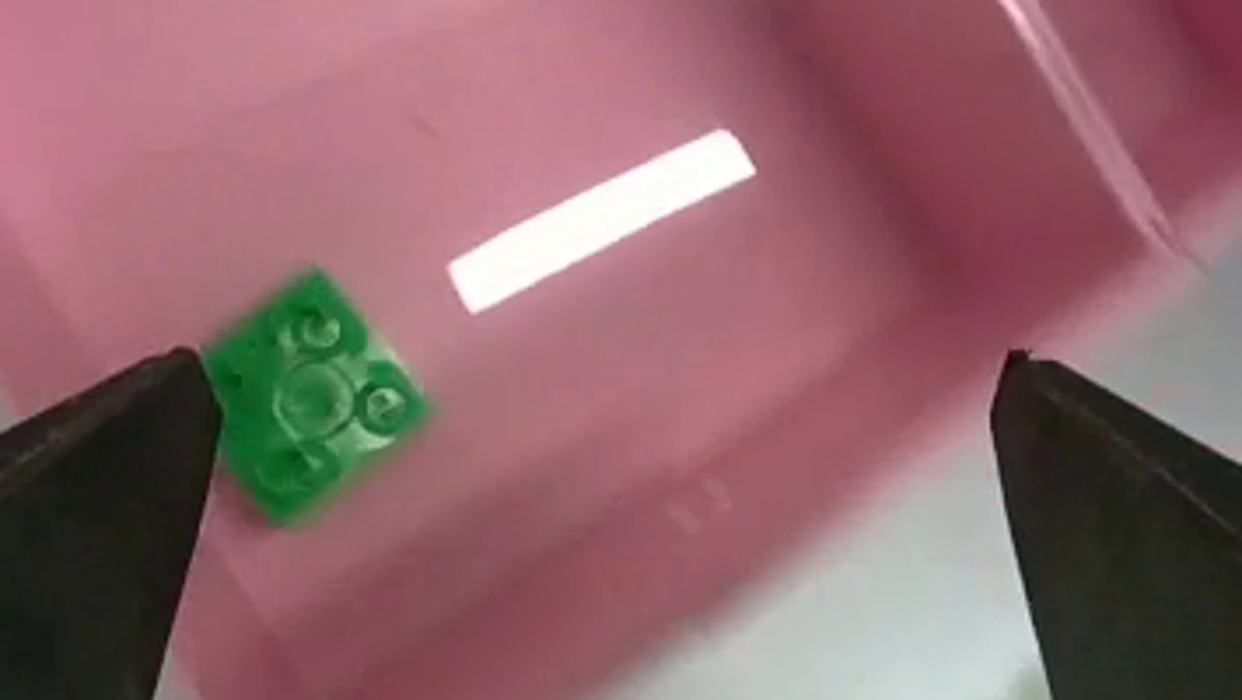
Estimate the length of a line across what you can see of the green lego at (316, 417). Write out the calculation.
Physical size ≈ 3.1 cm
Edge pixels: (238, 322), (360, 470)
Size in the image = √((360 − 238)² + (470 − 322)²) = 192 px
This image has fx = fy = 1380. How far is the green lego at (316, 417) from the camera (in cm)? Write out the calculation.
Depth = focal length × physical size / size in the image = 1380 × 3.1 / 192 = 22.3 cm
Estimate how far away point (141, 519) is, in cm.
13.2
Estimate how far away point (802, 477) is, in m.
0.208
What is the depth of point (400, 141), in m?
0.248
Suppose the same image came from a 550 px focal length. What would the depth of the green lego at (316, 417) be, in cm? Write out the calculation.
Depth = focal length × physical size / size in the image = 550 × 3.1 / 192 = 8.9 cm
